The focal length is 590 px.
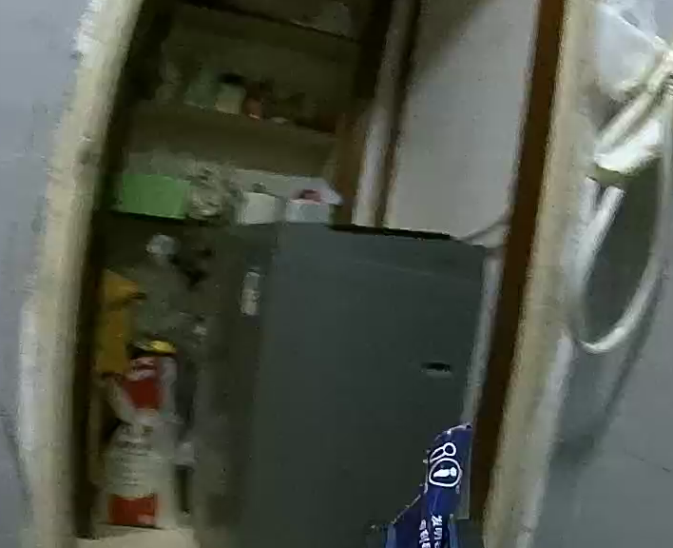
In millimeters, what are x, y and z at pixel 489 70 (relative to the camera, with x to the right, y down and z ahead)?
(384, -554, 1457)

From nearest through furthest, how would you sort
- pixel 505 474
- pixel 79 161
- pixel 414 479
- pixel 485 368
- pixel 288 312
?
1. pixel 79 161
2. pixel 505 474
3. pixel 485 368
4. pixel 288 312
5. pixel 414 479

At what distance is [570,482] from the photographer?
876 millimetres

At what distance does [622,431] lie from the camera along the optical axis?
825 mm

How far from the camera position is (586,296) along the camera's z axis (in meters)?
0.867

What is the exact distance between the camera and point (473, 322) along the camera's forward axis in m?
1.276

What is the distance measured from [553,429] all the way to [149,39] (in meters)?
1.731

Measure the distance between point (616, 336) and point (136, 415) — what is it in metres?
1.236

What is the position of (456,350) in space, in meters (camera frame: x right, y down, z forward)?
(0.264, 0.166, 1.257)

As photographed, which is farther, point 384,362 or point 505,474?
point 384,362

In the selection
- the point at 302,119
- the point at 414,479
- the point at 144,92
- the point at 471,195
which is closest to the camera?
the point at 414,479

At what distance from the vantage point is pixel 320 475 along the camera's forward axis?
1.130 metres

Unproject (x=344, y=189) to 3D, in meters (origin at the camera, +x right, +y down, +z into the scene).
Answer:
(0.024, -0.295, 2.033)

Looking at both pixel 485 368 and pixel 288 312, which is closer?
pixel 485 368

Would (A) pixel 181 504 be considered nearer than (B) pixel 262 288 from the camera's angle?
No

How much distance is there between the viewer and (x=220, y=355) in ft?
4.368

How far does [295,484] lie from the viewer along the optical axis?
3.644ft

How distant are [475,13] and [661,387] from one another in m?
1.241

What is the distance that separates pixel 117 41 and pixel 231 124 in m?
1.330

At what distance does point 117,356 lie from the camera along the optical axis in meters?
1.531

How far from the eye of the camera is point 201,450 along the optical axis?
1.430m

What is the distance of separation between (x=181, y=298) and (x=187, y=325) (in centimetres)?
8.2

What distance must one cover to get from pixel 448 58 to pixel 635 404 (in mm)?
1245
